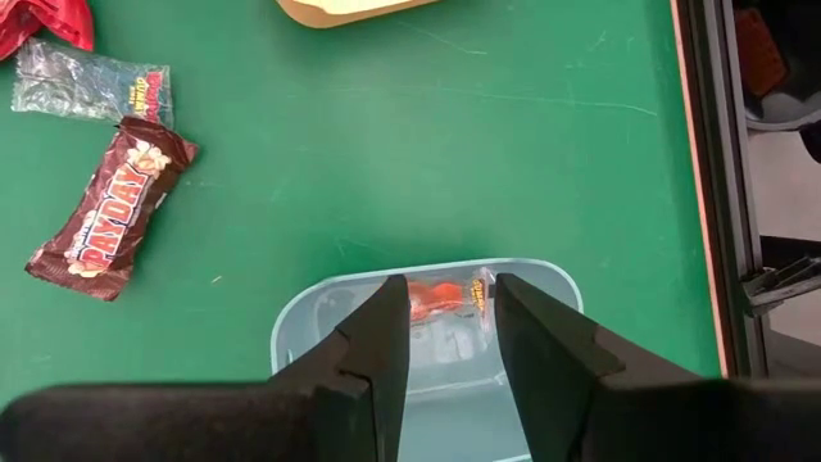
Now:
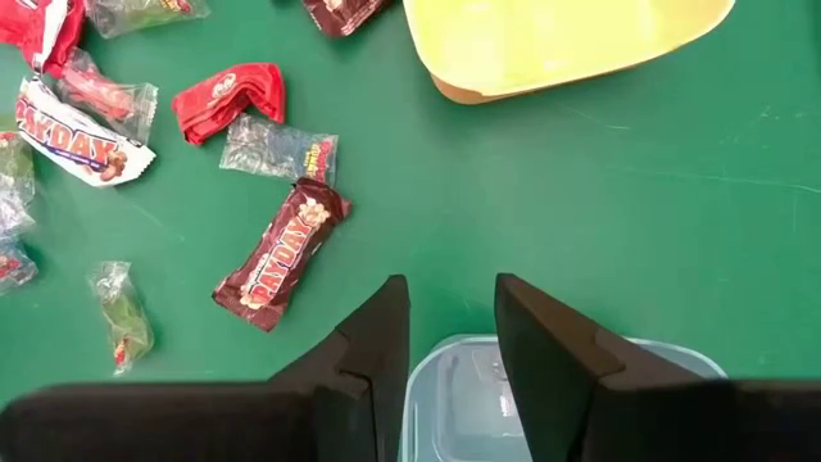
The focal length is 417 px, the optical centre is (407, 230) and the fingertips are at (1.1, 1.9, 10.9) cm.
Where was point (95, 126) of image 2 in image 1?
out of view
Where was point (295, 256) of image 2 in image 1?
[132, 210]
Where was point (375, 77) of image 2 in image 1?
out of view
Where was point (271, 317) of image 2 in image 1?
[113, 285]
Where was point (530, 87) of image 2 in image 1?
[379, 4]
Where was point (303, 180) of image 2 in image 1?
[128, 120]
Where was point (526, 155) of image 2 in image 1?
[386, 84]
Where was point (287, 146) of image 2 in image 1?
[104, 81]
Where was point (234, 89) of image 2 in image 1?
[8, 3]
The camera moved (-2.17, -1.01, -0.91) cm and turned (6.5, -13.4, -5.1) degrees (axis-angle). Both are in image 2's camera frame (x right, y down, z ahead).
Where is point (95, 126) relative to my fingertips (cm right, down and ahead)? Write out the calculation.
Match in image 1: out of view, so can't triangulate
Depth ≈ 25.6 cm
Right of the camera ≈ -19.4 cm
Down from the camera ≈ -6.4 cm
From the fingertips = (right, down, depth) - fingertips = (-19.4, -6.4, 25.6) - (1.1, 1.9, 10.9) = (-20.5, -8.3, 14.7) cm
If I closed now, would that point be between the fingertips? no
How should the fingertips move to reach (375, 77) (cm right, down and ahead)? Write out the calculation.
Match in image 1: out of view, so can't triangulate
Depth ≈ 26.6 cm
Right of the camera = (x - centre x) × depth / focal length = (375 - 407) × 26.6 / 417 = -2.0 cm
Down from the camera = (y - centre y) × depth / focal length = (77 - 230) × 26.6 / 417 = -9.8 cm
From the fingertips = (right, down, depth) - fingertips = (-2.0, -9.8, 26.6) - (1.1, 1.9, 10.9) = (-3.1, -11.7, 15.7) cm
If I closed now, would that point be between the fingertips? no
